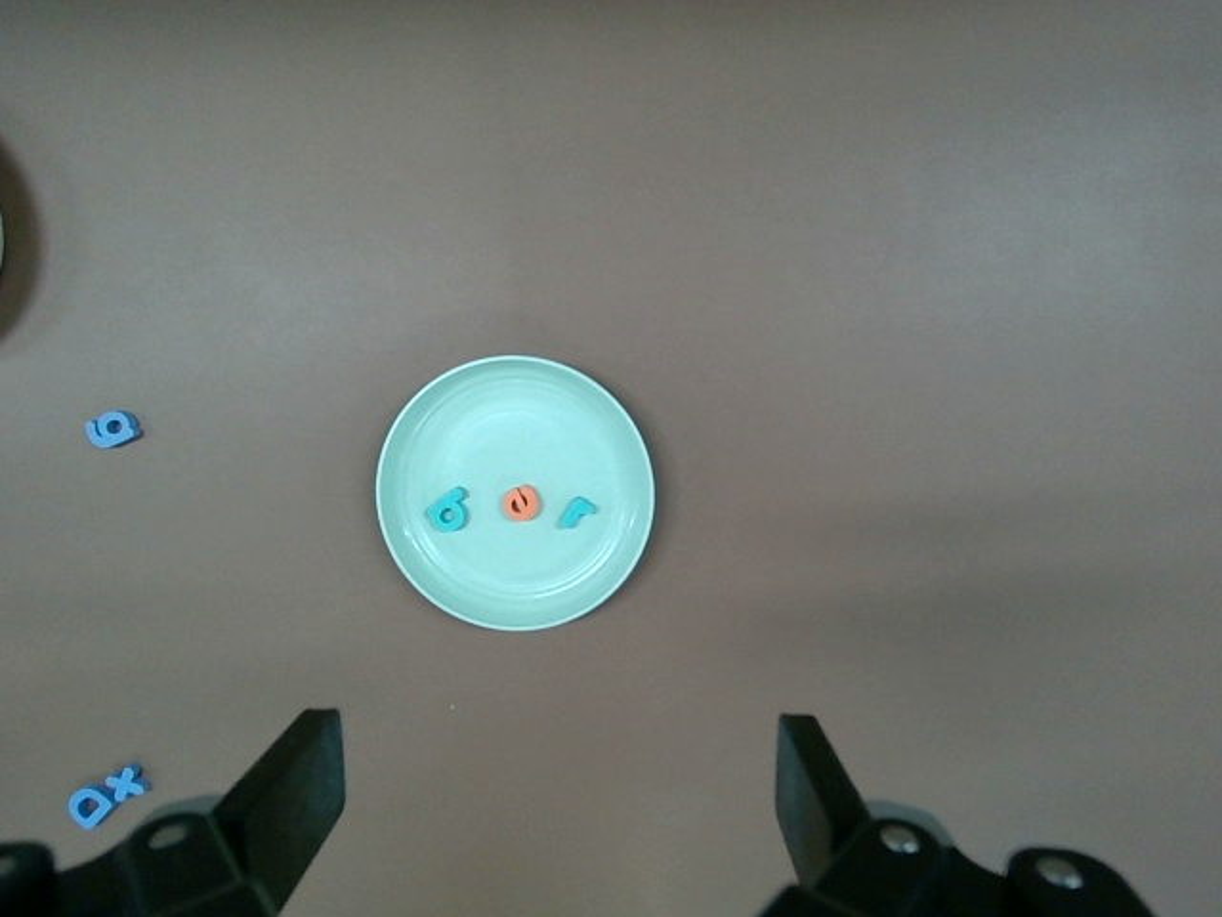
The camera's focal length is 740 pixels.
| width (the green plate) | 19.9 centimetres. |
